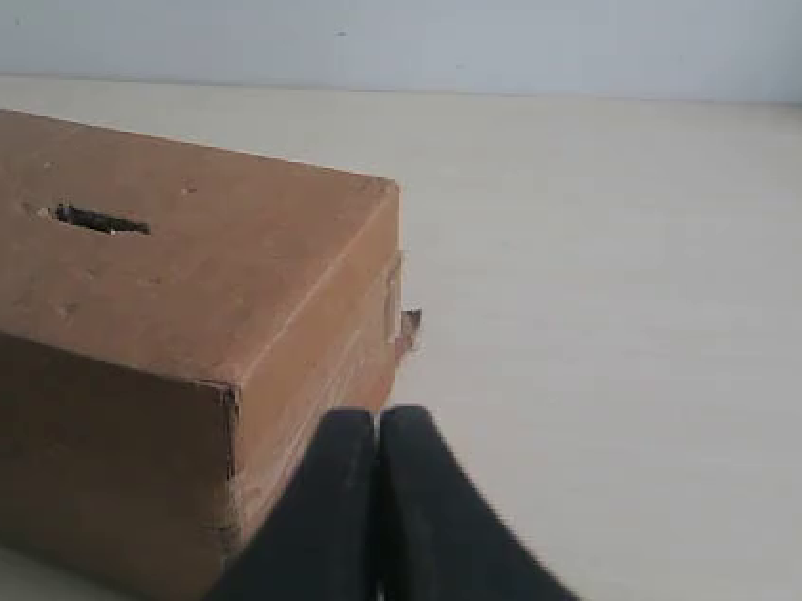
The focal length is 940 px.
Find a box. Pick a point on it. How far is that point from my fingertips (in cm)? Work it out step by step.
Where the fingertips would meet: at (373, 481), depth ≈ 12.0 cm
Box: at (77, 331), depth ≈ 28.7 cm
Ahead = object depth - fingertip depth = 28.7 - 12.0 = 16.7 cm
Right of the fingertips ≈ -8.8 cm
Down from the fingertips ≈ 0.1 cm
Total distance = sqrt(ahead^2 + right^2 + down^2) = sqrt(16.7^2 + (-8.8)^2 + 0.1^2) = 18.9 cm
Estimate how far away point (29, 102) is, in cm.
68.8
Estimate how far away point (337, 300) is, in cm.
32.7
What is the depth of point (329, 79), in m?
0.70
